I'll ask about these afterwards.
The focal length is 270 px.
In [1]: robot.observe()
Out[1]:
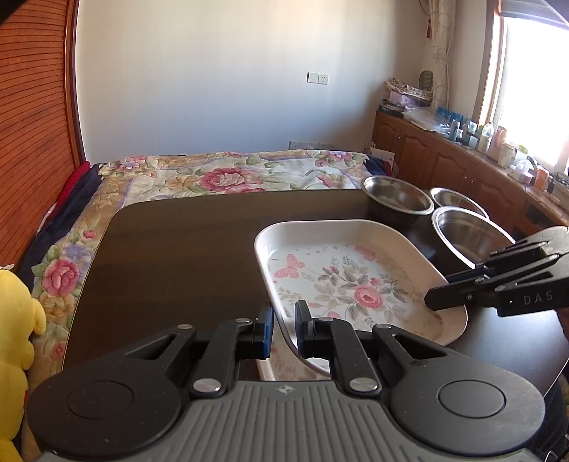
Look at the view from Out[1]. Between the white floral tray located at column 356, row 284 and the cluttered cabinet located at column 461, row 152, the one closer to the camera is the white floral tray.
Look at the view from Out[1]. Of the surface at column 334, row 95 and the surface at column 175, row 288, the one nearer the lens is the surface at column 175, row 288.
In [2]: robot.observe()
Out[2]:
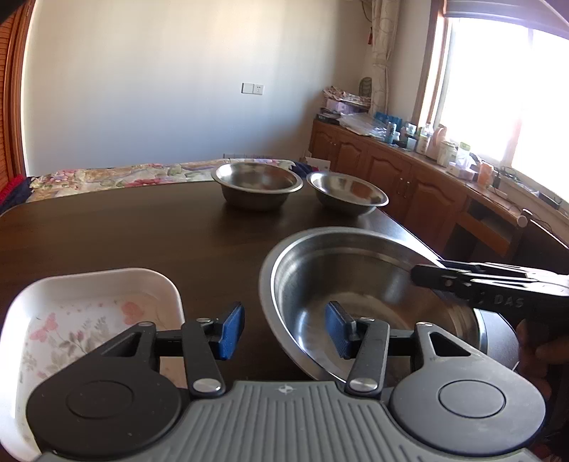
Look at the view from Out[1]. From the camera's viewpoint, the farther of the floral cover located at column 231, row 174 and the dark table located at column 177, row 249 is the floral cover.
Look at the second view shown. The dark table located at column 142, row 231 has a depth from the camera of 11 in.
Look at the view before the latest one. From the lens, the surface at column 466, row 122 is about 57 in away.
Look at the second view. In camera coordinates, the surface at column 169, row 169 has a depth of 47 in.
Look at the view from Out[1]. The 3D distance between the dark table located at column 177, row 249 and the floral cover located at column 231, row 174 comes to 35 in.
